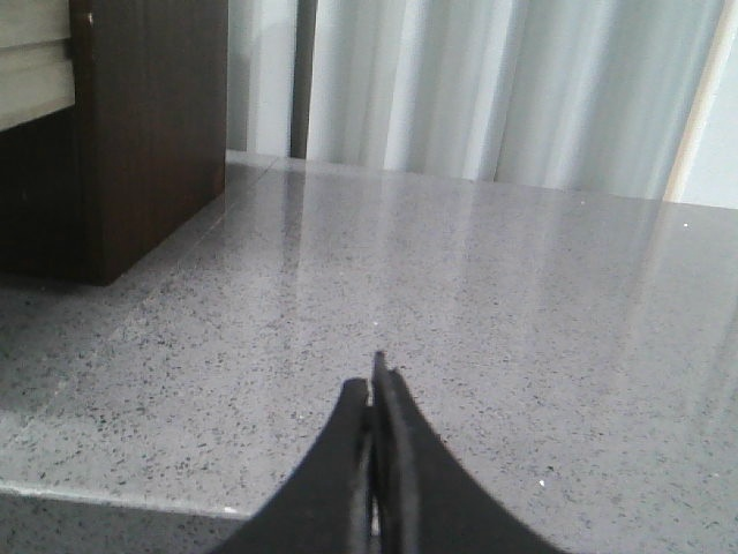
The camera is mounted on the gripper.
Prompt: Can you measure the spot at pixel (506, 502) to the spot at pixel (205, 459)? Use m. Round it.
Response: ~0.13m

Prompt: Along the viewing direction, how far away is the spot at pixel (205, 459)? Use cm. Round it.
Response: ~24cm

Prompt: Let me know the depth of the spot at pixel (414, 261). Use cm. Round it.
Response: ~48cm

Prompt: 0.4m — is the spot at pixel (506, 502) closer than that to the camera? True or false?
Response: True

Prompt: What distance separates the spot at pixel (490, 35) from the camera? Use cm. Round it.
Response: ~72cm

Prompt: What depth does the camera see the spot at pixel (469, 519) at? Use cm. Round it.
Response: ~7cm

